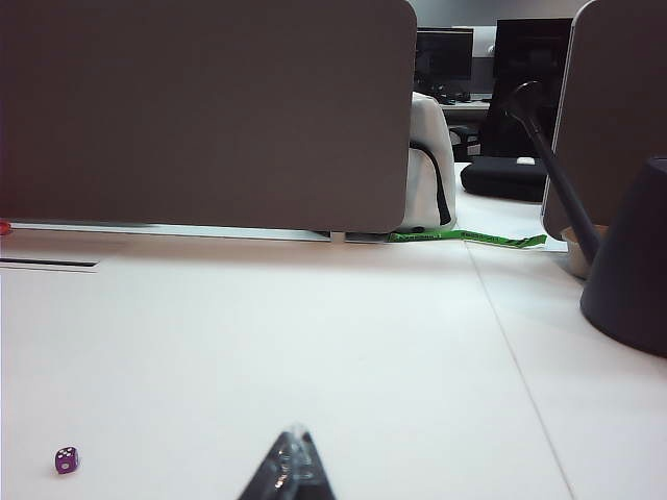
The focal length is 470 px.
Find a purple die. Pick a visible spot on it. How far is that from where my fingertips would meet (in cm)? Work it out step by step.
Where the fingertips would meet: pixel (295, 433), depth ≈ 9.6 cm
Purple die: pixel (67, 460), depth ≈ 31.6 cm
Ahead = object depth − fingertip depth = 31.6 − 9.6 = 22.0 cm
Right of the fingertips ≈ -17.2 cm
Down from the fingertips ≈ 10.4 cm
Distance = √(ahead² + right² + down²) = √(22.0² + (-17.2)² + 10.4²) = 29.8 cm
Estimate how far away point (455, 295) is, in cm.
57.6
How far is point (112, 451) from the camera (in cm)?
33.7
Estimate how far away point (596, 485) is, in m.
0.313
